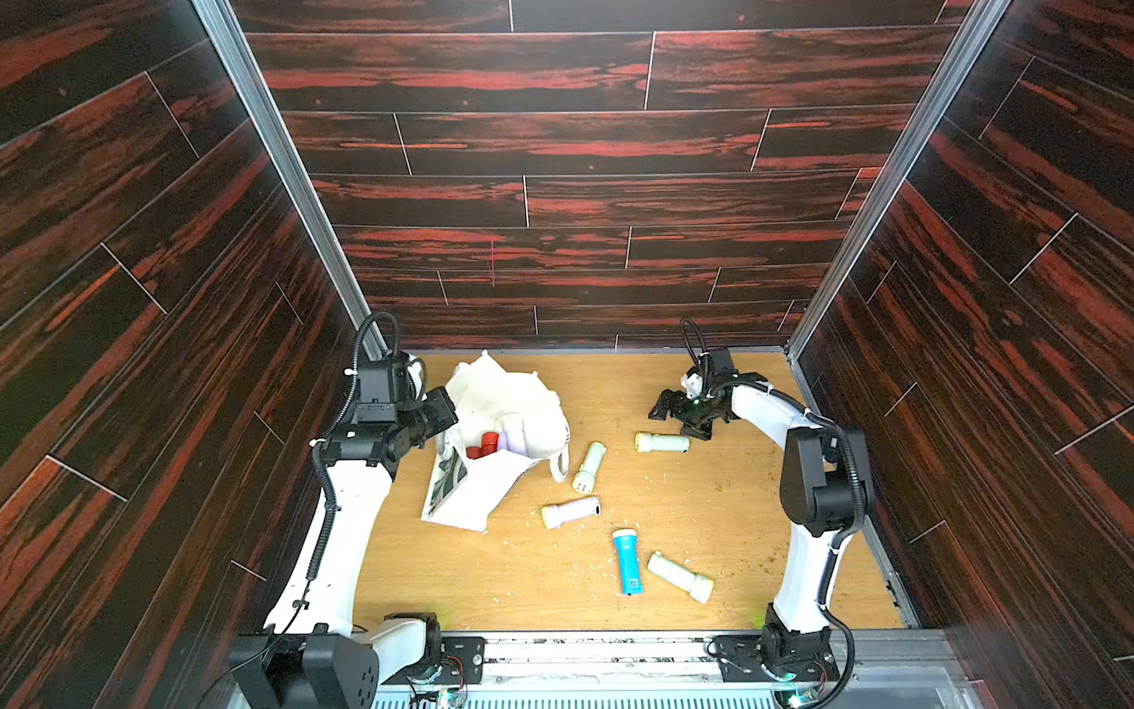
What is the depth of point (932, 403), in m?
0.781
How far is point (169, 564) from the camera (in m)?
0.608
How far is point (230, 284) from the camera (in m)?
0.715
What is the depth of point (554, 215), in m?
0.924
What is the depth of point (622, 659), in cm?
76.3
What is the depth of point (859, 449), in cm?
55.4
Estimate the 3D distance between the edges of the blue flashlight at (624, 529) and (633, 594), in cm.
11.7
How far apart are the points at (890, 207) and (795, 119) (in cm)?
29.8
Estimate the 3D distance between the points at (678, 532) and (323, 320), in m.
0.912
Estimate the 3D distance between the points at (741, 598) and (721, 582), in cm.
4.4
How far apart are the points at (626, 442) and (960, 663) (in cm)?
70.2
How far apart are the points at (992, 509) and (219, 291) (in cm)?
126.5
